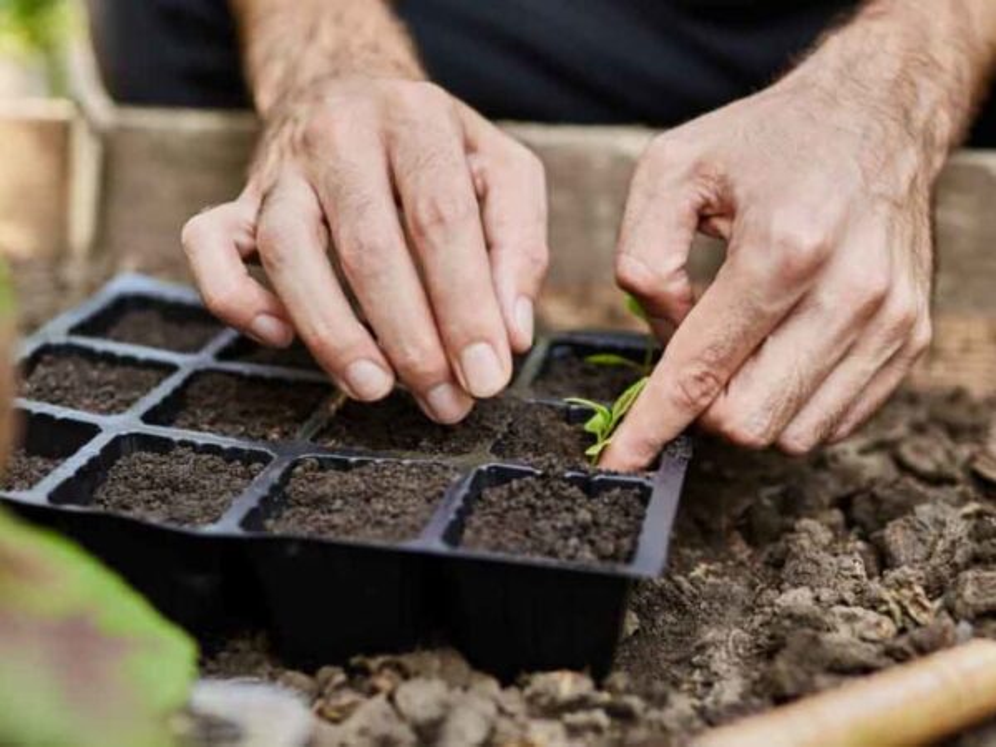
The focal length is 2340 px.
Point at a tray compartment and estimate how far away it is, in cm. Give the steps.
Location: (341, 581)
Endpoints: (246, 517), (427, 638)
Size in pixels = √((427 - 246)² + (638 - 517)²) = 218 px
Physical size ≈ 6.2 cm
Depth = focal length · physical size / size in pixels = 2340 · 6.2 / 218 = 66.6 cm
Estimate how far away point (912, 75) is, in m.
0.816
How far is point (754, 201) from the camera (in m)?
0.713
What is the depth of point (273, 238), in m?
0.715
